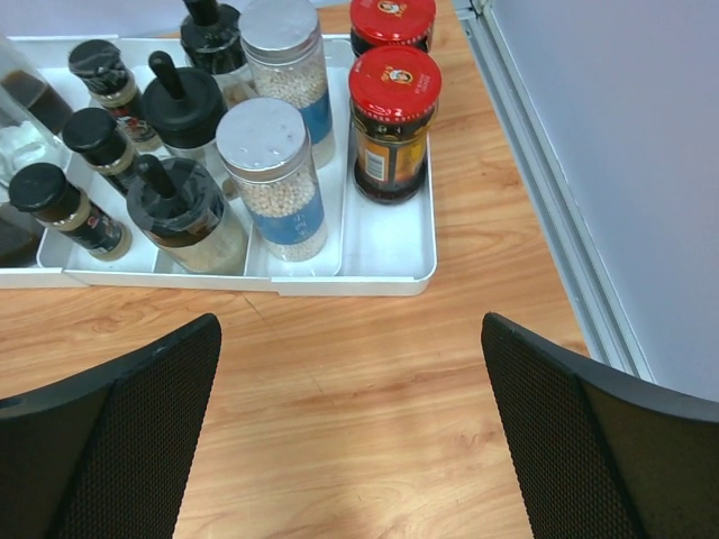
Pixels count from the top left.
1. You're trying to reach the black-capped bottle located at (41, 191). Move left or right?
Left.
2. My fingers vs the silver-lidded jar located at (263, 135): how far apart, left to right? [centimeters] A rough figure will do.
6 cm to the left.
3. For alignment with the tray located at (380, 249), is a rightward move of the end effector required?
Yes.
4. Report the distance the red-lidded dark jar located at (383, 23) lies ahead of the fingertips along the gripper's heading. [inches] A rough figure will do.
11 in.
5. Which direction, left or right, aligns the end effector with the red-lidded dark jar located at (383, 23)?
Right.
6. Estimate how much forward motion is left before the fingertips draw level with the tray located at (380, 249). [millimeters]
193 mm.
